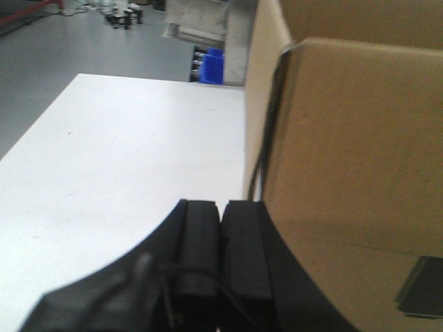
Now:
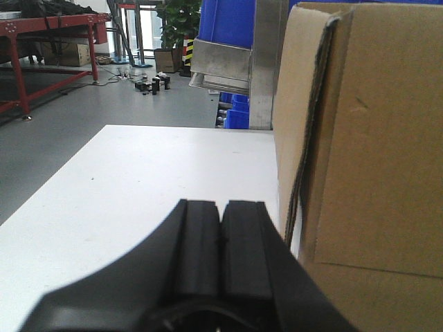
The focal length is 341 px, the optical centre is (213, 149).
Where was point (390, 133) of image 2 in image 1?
[329, 141]
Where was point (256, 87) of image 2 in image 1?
[231, 43]
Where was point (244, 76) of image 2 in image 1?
[220, 30]
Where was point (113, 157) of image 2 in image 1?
[89, 111]
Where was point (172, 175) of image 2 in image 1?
[148, 132]
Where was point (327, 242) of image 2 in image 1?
[276, 218]
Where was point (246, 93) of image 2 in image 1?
[221, 47]
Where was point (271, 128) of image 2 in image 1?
[244, 86]
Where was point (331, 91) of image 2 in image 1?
[285, 106]
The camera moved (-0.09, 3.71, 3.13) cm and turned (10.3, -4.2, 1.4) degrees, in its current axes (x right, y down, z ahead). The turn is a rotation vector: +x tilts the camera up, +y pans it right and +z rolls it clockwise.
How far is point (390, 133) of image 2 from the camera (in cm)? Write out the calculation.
Same point in image 1: (329, 141)
Lens distortion: small
Corrected for the turn = (329, 141) rotated by (-10.3, 4.2, -1.4) degrees = (360, 200)
Parallax in y = 200 - 133 = 67 px
Pixels from centre = 200 - 149 = 51 px
Depth = (focal length × move down - pixels from centre × move ahead) / parallax = (341 × 3.71 - 51 × 3.13) / 67 = (1265.11 - 159.63) / 67 = 1105.48 / 67 = 16.5 cm
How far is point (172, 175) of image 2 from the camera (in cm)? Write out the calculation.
Same point in image 1: (148, 132)
Lens distortion: small
Corrected for the turn = (148, 132) rotated by (-10.3, 4.2, -1.4) degrees = (174, 195)
Parallax in y = 195 - 175 = 20 px
Pixels from centre = 195 - 149 = 46 px
Depth = (focal length × move down - pixels from centre × move ahead) / parallax = (341 × 3.71 - 46 × 3.13) / 20 = (1265.11 - 143.98) / 20 = 1121.13 / 20 = 56.1 cm
